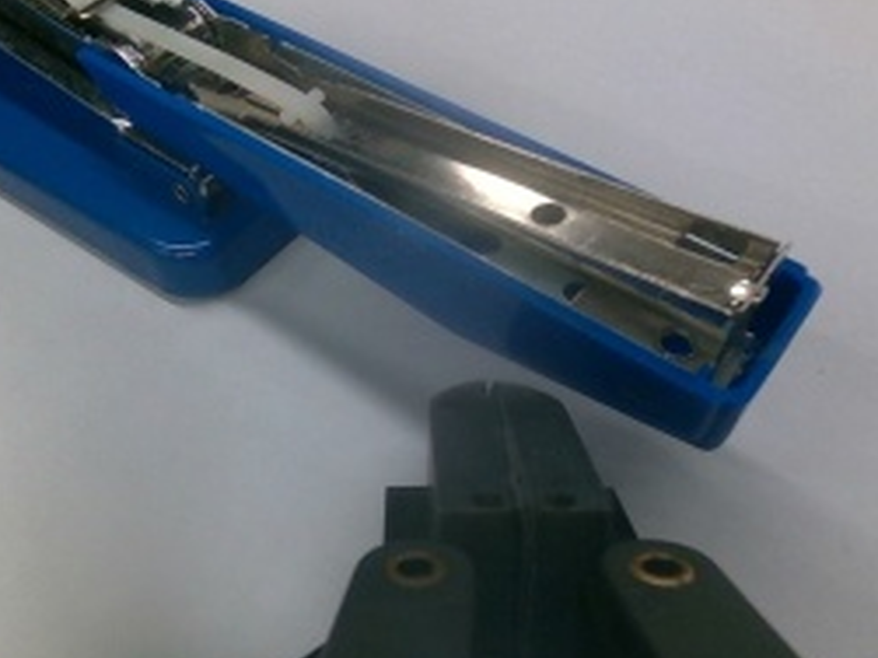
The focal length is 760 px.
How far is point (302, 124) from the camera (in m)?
0.110
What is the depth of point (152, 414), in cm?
12.2
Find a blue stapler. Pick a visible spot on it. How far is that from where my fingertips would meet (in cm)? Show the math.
Where the fingertips would meet: pixel (482, 442), depth ≈ 11.2 cm
Blue stapler: pixel (180, 127), depth ≈ 11.8 cm
Ahead = object depth - fingertip depth = 11.8 - 11.2 = 0.6 cm
Right of the fingertips ≈ -4.7 cm
Down from the fingertips ≈ -4.9 cm
Distance = √(ahead² + right² + down²) = √(0.6² + (-4.7)² + (-4.9)²) = 6.8 cm
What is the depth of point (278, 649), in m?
0.103
